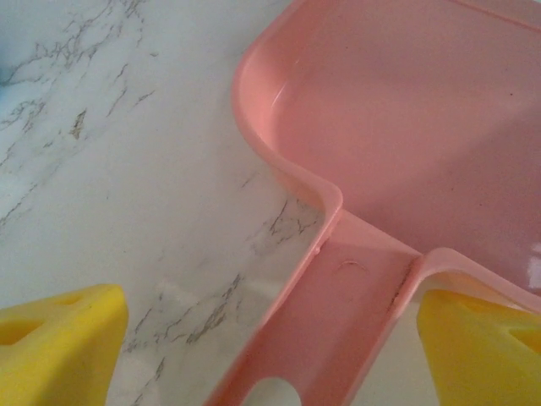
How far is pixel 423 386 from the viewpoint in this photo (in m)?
0.100

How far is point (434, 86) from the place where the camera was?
0.129 metres

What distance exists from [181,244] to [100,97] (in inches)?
3.38

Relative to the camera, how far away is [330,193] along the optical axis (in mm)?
119

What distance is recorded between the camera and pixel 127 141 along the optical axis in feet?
0.479

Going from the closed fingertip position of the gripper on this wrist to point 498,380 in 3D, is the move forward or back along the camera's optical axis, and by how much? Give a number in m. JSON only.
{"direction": "back", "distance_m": 0.031}

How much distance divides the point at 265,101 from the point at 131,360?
11.2 centimetres

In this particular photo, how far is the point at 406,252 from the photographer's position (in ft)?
0.346

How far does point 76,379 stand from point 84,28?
0.173 metres

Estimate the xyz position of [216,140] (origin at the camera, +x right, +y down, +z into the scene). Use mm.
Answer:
(-22, -25, 138)

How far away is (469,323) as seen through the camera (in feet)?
0.241

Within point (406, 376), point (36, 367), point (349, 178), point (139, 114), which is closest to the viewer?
point (36, 367)

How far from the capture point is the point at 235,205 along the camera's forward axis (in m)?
0.128

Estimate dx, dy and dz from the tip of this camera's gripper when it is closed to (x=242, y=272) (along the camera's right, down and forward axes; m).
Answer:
(-0.011, -0.004, 0.025)

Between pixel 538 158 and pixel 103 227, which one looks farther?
pixel 103 227

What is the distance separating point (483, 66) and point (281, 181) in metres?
0.091

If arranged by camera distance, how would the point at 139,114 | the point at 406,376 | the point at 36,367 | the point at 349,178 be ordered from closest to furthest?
the point at 36,367
the point at 406,376
the point at 349,178
the point at 139,114

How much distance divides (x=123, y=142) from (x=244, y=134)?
55 millimetres

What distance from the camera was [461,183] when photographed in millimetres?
116

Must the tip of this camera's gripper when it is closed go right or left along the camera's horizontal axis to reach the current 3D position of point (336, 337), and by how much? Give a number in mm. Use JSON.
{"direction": "right", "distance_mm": 20}

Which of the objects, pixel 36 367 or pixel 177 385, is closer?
pixel 36 367

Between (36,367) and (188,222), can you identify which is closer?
(36,367)

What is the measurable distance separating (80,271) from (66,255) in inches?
0.40

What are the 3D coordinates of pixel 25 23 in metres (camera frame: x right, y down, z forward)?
(-0.135, -0.099, 0.182)

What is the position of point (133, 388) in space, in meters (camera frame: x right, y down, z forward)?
(-0.047, 0.065, 0.114)

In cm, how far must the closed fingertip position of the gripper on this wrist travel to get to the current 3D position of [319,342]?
2.1

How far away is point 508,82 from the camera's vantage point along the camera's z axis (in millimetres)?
125
